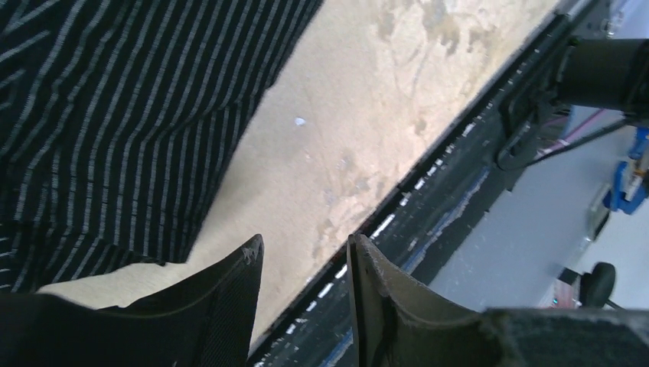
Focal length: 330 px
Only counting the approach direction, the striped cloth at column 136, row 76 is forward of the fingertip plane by 2.9 centimeters.
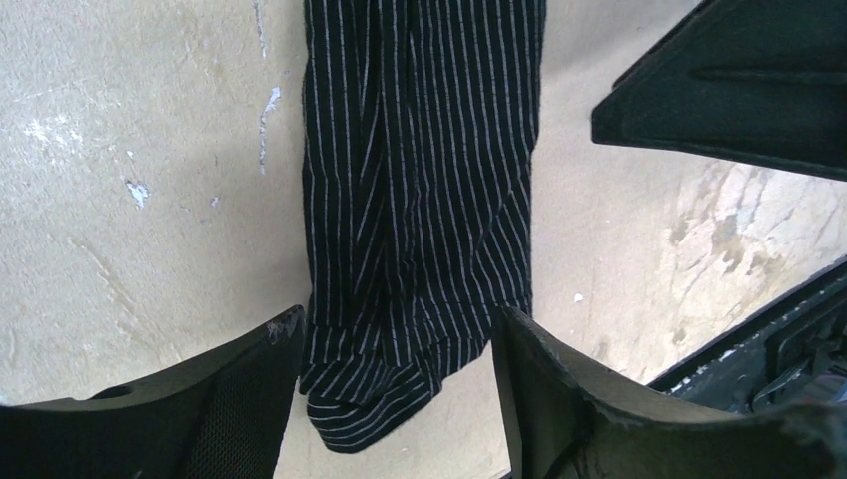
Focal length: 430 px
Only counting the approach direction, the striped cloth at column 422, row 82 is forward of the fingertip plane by 7.1 centimeters.
